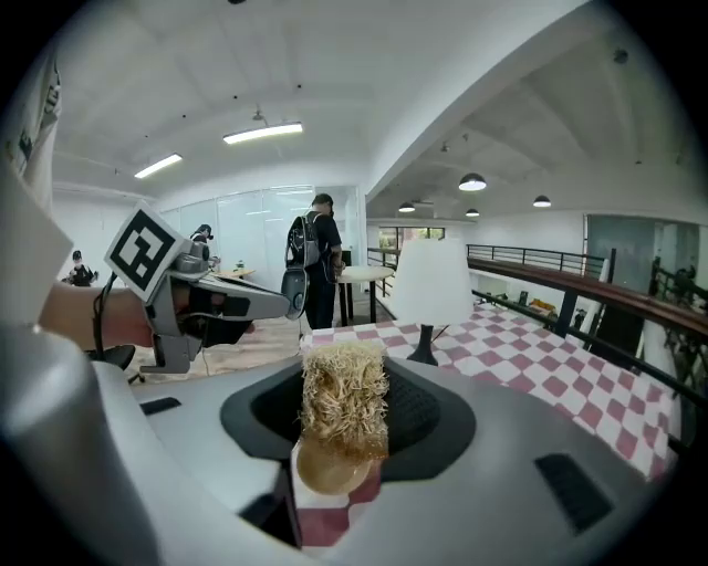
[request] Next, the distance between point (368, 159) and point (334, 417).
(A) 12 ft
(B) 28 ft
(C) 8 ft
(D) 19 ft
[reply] A
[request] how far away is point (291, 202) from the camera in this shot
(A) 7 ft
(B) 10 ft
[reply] B
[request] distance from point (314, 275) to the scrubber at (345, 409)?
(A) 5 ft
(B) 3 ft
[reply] A
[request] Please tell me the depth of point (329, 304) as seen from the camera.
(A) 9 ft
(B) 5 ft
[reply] B
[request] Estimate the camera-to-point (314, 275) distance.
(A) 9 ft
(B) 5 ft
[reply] B
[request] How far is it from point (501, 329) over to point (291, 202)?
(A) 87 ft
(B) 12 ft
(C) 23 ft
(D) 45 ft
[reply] B
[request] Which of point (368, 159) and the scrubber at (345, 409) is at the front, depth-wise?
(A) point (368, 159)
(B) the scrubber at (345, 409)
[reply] B
